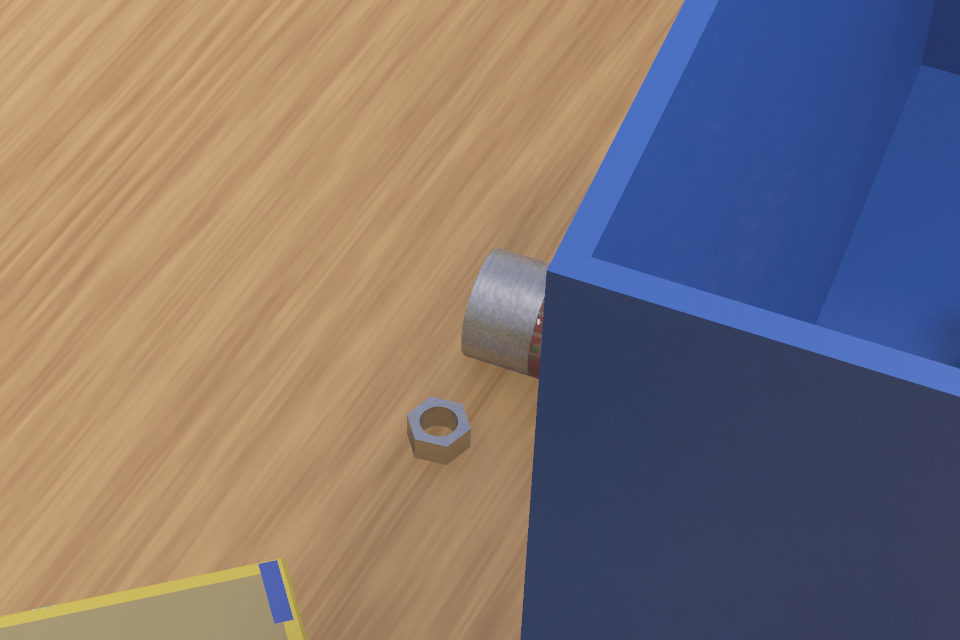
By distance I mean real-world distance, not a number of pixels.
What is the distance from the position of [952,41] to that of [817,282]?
107 mm

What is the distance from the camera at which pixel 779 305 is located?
0.516 metres

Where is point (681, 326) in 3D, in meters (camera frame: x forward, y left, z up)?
(0.308, -0.024, -0.001)

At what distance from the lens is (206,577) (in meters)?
0.458

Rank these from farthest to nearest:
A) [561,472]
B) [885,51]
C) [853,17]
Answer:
[885,51], [853,17], [561,472]

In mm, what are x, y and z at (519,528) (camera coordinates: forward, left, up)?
(558, -9, -46)

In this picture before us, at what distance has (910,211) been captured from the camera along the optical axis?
2.040 ft

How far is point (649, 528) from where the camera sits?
0.339 metres

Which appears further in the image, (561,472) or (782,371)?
(561,472)

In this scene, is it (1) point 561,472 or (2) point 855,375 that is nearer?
(2) point 855,375

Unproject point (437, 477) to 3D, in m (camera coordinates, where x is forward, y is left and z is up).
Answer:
(0.567, 0.009, -0.035)

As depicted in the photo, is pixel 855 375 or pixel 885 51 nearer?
pixel 855 375

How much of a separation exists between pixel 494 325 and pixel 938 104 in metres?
0.147

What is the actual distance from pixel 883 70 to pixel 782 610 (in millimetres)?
255

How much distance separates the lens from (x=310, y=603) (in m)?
0.544

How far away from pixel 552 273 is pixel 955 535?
0.197ft

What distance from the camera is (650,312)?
0.309 meters

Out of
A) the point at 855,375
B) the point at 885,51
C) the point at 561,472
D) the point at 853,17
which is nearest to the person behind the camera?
the point at 855,375

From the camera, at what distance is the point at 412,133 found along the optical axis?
25.16 inches

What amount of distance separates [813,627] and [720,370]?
48 millimetres

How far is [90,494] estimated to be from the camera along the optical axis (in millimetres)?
561

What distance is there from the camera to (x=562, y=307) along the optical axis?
1.031 ft

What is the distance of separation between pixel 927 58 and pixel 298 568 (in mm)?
222
